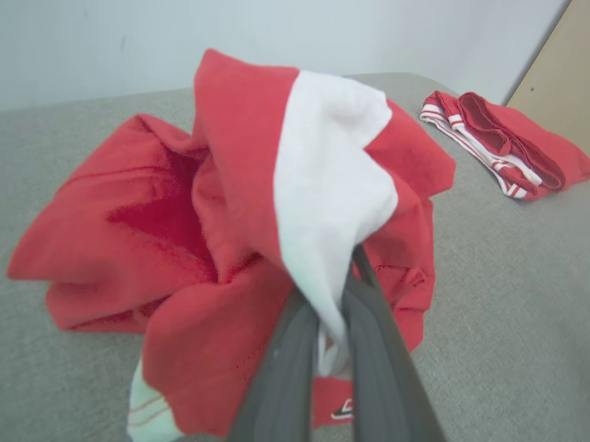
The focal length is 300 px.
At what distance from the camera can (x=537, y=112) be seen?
1.01 meters

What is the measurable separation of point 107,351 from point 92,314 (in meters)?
0.02

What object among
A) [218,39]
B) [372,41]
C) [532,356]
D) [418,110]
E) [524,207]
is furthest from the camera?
[372,41]

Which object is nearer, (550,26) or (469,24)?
(469,24)

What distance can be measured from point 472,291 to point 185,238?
0.19 m

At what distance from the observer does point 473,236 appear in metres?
0.24

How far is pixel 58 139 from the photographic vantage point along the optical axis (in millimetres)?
241

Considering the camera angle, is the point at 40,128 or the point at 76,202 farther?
the point at 40,128

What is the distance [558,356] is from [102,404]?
0.904 ft

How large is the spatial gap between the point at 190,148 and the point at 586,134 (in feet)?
4.35

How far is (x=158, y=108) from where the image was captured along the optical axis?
0.969 feet

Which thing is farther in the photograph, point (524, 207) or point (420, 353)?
point (524, 207)

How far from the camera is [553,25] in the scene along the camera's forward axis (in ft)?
3.08

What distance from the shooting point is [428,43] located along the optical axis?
28.06 inches

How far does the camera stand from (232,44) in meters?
0.50

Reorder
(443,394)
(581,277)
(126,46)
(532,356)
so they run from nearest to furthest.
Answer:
(443,394) < (532,356) < (581,277) < (126,46)

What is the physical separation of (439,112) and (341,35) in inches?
13.08

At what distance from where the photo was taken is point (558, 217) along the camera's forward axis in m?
0.28

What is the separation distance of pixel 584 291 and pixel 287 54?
562mm

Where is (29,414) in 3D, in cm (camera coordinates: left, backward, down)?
(10.7, -12.3, 7.8)

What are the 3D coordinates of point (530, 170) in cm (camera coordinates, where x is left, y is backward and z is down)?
(-26.1, -30.1, -5.8)

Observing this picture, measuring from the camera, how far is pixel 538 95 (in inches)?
39.09

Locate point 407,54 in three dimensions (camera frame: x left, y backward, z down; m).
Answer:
(-0.271, -0.702, -0.405)
